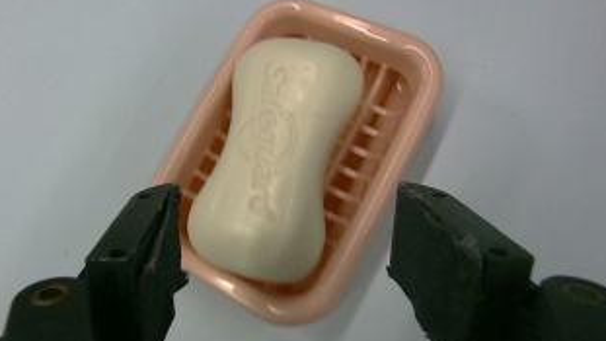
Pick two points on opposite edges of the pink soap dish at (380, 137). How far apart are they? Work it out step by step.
True span ≈ 12.3 cm
Edge pixels: (221, 290), (363, 20)
Apparent span = √((363 - 221)² + (290 - 20)²) = 305 px
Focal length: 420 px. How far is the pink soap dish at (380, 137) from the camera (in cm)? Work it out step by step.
Distance = focal length · true span / apparent span = 420 · 12.3 / 305 = 16.9 cm
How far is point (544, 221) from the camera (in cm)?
17.1
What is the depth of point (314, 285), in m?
0.152
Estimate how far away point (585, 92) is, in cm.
17.9
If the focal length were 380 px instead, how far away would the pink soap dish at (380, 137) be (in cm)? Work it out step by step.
Distance = focal length · true span / apparent span = 380 · 12.3 / 305 = 15.3 cm
